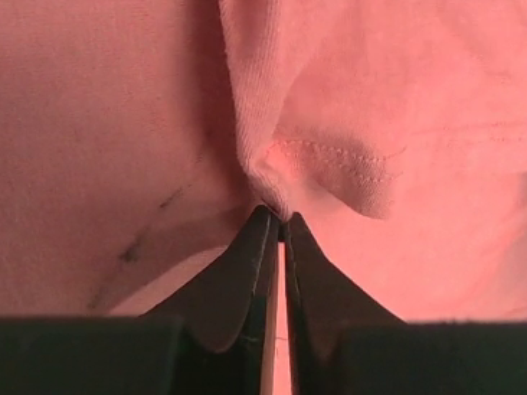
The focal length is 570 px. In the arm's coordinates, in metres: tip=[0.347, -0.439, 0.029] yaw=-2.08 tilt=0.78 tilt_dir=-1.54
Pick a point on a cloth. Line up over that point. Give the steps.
Cloth: at (131, 20)
Spot straight below the gripper: (258, 207)
Offset right in the image ≈ -0.030 m
Offset up in the image ≈ 0.056 m
Image right, in the arm's axes = (cos(yaw), sin(yaw)) = (cos(-2.08), sin(-2.08)) = (-0.487, -0.873)
Image up, in the arm's axes = (-sin(yaw), cos(yaw)) = (0.873, -0.487)
Move = offset right · image right + offset up · image up = -0.030 · (-0.487, -0.873) + 0.056 · (0.873, -0.487) = (0.063, -0.001) m
New position = tip + move = (0.347, -0.439) + (0.063, -0.001) = (0.410, -0.440) m
Distance to move = √(0.063² + (-0.001)²) = 0.063 m
Lined up before the move (within 0.02 m)? 0.063 ≥ 0.02, so no
